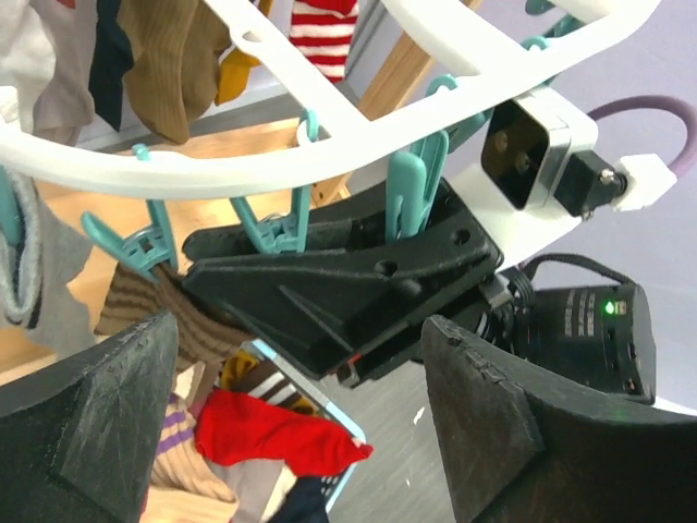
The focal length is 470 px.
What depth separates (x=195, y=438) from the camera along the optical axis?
0.445 metres

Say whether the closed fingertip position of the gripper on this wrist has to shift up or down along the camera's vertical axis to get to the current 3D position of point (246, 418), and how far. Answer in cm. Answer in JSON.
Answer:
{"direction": "down", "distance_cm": 14.0}

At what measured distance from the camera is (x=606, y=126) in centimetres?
64.5

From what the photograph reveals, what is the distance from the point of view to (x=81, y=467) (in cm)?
8.1

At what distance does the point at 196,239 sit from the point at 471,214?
120 millimetres

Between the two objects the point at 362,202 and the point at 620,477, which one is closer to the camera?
the point at 620,477

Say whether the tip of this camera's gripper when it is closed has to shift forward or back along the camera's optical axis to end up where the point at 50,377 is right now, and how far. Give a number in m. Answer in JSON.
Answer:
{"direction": "back", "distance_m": 0.063}

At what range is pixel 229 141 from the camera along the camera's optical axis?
2.228ft

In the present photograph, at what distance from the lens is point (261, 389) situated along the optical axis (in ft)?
1.694

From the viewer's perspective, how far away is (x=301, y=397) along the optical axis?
0.523 meters

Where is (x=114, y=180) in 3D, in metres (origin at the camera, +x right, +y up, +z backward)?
(-0.074, 0.026, -0.142)

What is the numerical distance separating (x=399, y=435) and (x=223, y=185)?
22.50 inches

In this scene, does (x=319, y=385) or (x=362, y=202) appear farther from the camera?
(x=319, y=385)

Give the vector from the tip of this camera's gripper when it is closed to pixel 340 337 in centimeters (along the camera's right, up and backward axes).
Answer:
(1.2, -1.5, -6.1)

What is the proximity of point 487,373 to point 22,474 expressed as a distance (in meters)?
0.083

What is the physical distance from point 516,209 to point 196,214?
50.4 cm

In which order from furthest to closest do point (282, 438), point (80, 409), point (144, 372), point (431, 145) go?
point (282, 438) → point (431, 145) → point (144, 372) → point (80, 409)

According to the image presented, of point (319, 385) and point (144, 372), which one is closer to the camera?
point (144, 372)

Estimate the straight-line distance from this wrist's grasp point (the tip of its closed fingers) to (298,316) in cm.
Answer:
5.7

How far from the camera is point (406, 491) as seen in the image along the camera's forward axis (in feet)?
2.025

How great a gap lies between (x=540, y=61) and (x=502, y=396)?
153 millimetres

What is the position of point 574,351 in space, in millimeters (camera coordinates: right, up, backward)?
(110, -44, -239)

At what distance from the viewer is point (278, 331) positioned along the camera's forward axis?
0.688 ft

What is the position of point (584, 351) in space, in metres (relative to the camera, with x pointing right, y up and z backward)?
(0.113, -0.043, -0.237)

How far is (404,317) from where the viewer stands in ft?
0.667

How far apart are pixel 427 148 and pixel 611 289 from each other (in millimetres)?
128

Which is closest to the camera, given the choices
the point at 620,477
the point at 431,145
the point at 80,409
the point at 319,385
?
the point at 620,477
